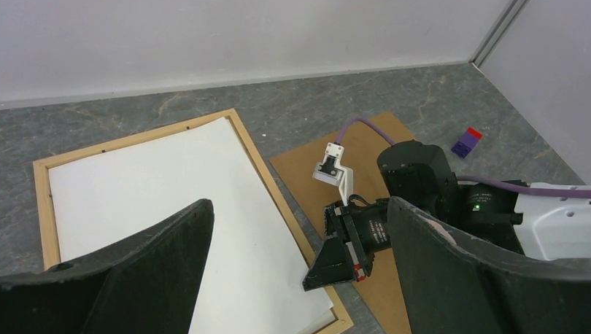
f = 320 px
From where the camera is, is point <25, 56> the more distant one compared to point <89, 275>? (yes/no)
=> yes
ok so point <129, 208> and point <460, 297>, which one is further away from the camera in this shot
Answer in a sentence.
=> Of point <129, 208> and point <460, 297>, the more distant from the viewpoint is point <129, 208>.
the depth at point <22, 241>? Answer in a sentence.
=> The estimated depth of point <22, 241> from the camera is 0.447 m.
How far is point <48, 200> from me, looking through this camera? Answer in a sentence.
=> The estimated depth of point <48, 200> from the camera is 0.479 m.
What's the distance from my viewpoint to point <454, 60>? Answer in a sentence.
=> From where the picture was taken, point <454, 60> is about 0.855 m away.
